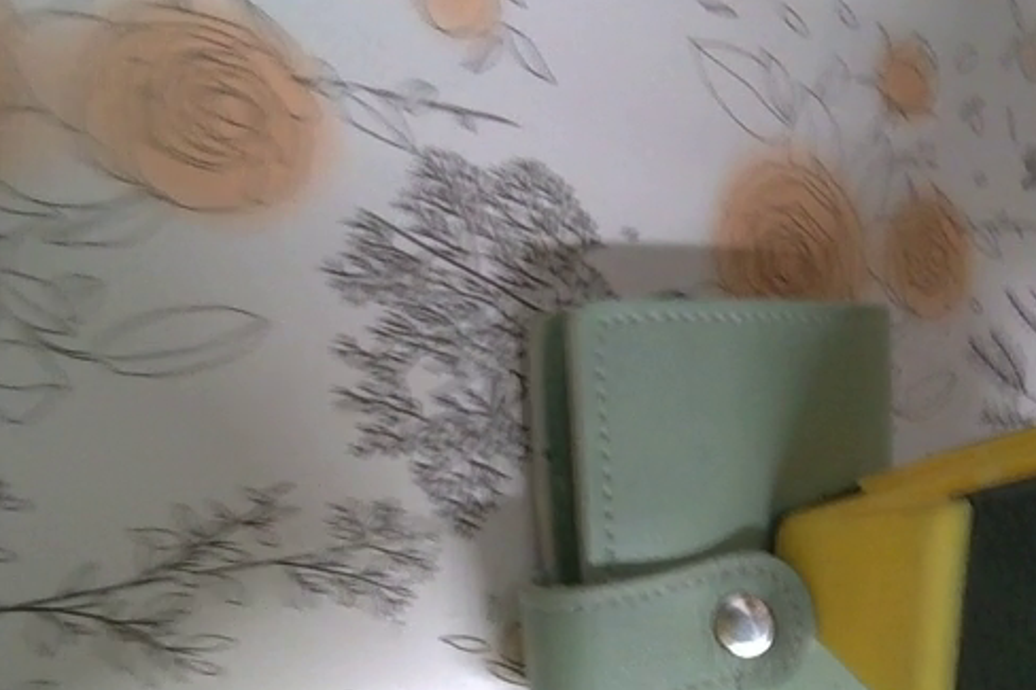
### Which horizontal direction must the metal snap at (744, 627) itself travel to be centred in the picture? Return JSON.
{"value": "left"}

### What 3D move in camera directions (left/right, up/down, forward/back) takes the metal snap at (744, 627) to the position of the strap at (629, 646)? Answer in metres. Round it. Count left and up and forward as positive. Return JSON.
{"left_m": 0.02, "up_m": 0.00, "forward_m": -0.01}

